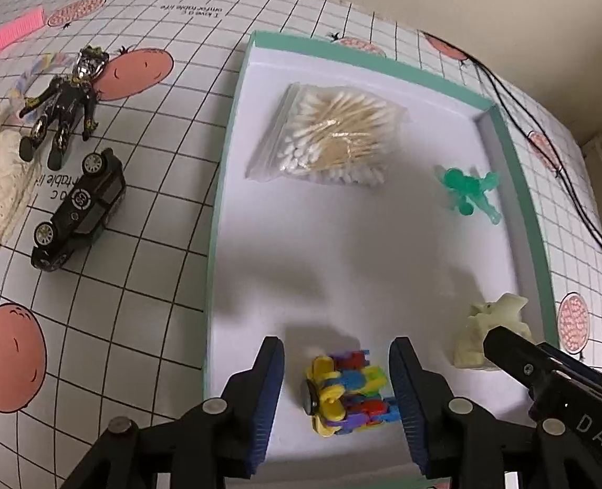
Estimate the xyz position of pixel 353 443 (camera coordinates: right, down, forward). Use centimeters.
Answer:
(2.6, 10.6, 14.8)

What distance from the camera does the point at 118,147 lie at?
18.1cm

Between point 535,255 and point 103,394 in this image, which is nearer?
point 103,394

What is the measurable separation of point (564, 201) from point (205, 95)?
0.382 metres

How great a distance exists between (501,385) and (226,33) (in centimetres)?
36.2

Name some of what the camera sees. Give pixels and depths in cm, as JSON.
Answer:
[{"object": "multicoloured plastic block toy", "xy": [349, 389], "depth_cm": 13.0}]

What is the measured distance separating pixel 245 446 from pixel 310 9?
376 millimetres

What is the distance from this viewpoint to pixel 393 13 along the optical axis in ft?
1.009

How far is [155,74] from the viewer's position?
0.208 metres

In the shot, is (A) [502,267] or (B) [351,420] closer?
(B) [351,420]

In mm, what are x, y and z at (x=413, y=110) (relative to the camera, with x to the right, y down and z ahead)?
(93, -116, 247)

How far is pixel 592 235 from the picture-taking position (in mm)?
274

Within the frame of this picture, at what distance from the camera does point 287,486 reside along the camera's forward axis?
5.18 inches

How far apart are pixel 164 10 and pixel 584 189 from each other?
0.547 meters

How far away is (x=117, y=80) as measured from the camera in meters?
0.199

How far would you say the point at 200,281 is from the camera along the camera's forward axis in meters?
0.164

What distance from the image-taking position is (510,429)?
0.060 meters

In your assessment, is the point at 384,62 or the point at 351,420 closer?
the point at 351,420
